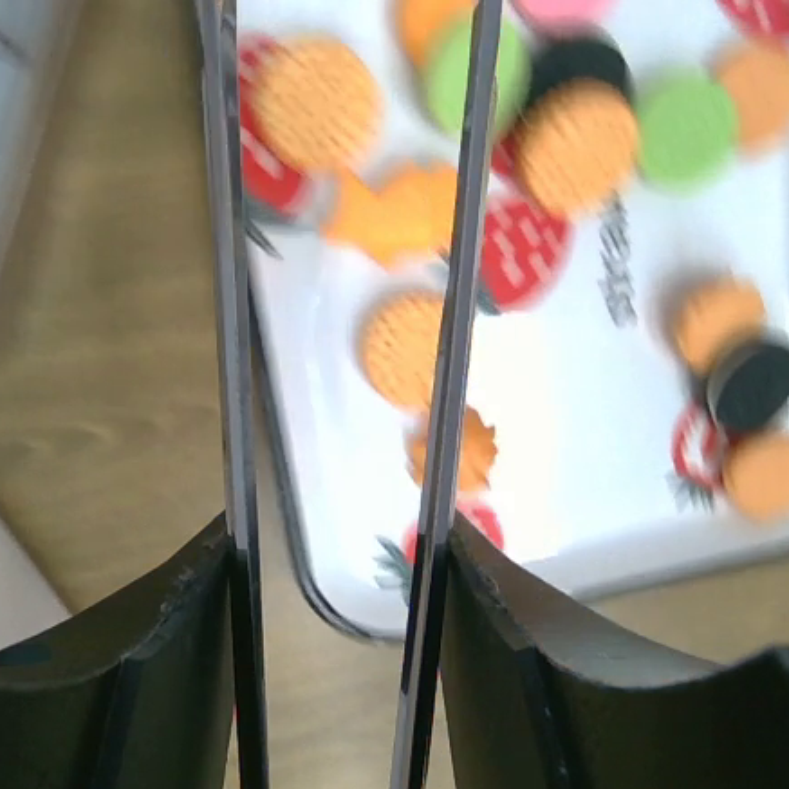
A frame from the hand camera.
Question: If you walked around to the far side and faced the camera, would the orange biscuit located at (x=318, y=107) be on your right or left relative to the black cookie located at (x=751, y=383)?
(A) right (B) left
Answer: (A) right

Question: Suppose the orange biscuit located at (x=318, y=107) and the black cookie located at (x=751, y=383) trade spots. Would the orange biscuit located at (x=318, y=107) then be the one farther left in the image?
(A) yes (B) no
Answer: (B) no

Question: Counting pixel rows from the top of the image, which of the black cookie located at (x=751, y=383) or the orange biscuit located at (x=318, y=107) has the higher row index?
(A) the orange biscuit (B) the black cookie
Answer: (B) the black cookie

